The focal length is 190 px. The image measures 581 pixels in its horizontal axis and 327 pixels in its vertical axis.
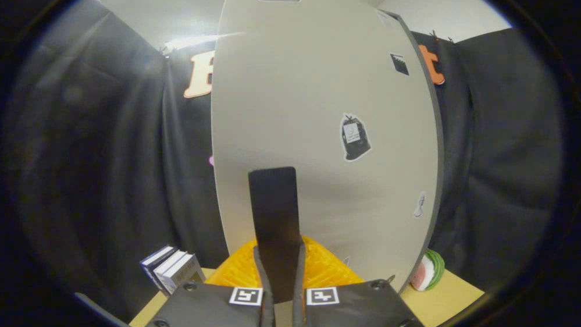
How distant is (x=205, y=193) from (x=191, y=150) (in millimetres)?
202

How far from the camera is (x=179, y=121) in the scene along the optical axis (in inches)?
27.10

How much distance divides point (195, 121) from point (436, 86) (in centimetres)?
112.7

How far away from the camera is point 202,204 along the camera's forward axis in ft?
2.237

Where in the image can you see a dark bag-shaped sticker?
(355,137)

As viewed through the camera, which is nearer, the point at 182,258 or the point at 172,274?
the point at 172,274

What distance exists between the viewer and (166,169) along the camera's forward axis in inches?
26.35

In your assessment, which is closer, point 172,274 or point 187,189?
point 172,274

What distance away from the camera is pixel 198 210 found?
2.236 ft

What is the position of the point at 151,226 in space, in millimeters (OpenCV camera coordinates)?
(-580, 307, 600)

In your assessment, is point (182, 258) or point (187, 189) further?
point (187, 189)

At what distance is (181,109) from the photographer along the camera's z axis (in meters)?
0.692

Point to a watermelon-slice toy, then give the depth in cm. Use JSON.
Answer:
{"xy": [428, 271], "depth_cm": 41.2}

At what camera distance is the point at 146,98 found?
63.1cm

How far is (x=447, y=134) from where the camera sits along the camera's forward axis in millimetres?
666

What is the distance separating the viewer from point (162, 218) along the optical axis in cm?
64.5

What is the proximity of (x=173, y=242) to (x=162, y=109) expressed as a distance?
0.682 meters

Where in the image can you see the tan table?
(438, 304)

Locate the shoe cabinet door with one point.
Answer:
(312, 117)

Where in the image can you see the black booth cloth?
[104,163]

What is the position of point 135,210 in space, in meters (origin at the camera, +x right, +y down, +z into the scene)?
(-0.616, 0.218, 0.548)

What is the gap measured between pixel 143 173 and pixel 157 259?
43.1 cm

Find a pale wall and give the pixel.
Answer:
[441, 6]
